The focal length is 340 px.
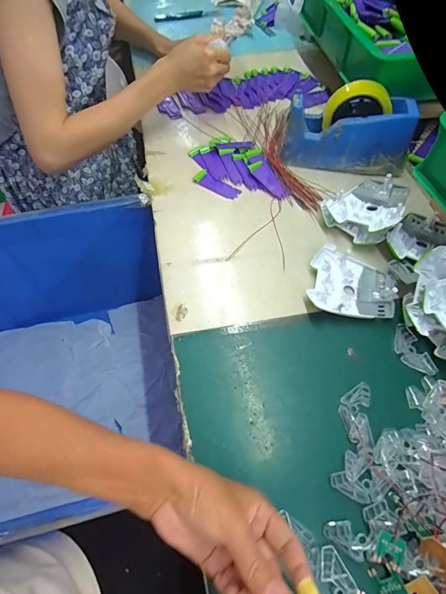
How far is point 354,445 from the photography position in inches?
14.29

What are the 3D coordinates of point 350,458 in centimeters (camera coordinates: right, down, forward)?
(12.9, 16.4, 34.6)

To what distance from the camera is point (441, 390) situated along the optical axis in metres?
0.384

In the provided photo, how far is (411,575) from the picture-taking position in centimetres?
30.0

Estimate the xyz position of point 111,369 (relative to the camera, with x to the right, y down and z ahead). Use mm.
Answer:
(-261, 170, 798)

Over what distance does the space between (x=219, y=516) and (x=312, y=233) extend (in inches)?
15.46

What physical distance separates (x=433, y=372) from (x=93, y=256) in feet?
2.082

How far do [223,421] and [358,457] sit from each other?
0.143 meters

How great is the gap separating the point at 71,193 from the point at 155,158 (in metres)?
0.197

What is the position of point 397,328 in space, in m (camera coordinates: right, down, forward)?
(0.220, 0.039, 0.430)

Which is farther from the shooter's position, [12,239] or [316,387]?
[12,239]

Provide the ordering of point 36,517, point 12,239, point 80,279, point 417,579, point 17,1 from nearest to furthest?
point 417,579, point 36,517, point 17,1, point 12,239, point 80,279

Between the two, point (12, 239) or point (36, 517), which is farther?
point (12, 239)

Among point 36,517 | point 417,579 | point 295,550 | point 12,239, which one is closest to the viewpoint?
point 295,550

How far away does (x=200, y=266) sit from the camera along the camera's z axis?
1.567 feet

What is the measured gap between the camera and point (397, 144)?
20.96 inches

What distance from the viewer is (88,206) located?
1.962ft

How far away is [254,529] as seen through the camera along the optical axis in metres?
0.276

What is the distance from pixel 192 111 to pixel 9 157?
34.9 cm

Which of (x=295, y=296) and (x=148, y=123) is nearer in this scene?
(x=295, y=296)

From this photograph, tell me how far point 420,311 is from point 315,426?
0.185 m

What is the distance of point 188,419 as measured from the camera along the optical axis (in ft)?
1.230

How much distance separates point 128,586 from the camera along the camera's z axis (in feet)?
1.320
